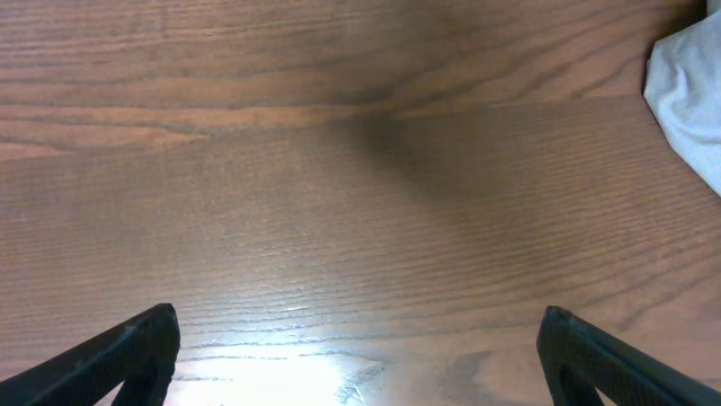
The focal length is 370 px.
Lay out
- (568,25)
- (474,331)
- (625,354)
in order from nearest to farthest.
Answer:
(625,354)
(474,331)
(568,25)

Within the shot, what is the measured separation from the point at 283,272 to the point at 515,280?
172 mm

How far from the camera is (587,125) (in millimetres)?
285

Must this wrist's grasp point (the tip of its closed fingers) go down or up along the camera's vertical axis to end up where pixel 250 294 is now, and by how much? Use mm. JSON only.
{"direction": "down", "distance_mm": 33}

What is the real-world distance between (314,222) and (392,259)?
6.3 cm

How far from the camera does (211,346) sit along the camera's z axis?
25.9cm

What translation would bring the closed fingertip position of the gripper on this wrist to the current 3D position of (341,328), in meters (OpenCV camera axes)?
(-0.011, 0.057, 0.169)

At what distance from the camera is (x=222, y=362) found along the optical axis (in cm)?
25.8

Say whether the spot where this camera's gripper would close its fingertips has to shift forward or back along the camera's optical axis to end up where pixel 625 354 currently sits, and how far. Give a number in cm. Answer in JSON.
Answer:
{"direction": "back", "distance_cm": 2.7}

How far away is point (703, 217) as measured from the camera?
281 millimetres

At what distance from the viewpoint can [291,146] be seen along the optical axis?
0.276 meters

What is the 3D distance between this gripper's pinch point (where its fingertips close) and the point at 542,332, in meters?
0.049

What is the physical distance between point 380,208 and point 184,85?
0.177m

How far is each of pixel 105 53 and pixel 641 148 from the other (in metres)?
0.424

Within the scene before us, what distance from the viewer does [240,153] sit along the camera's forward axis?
27.4 centimetres

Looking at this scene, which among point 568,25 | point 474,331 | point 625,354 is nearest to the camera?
point 625,354

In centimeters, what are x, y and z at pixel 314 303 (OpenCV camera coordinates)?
(-3.1, 7.4, 26.5)

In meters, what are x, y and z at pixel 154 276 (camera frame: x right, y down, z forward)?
(-0.146, 0.054, 0.263)

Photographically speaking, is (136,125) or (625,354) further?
(136,125)

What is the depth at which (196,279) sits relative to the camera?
26.4cm

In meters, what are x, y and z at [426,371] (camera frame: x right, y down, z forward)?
(0.050, 0.122, 0.262)

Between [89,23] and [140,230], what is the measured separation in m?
0.167

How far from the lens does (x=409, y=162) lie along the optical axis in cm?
27.8

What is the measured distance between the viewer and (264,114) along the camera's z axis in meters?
0.278

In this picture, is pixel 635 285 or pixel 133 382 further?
pixel 635 285

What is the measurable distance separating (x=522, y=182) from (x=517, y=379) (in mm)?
145
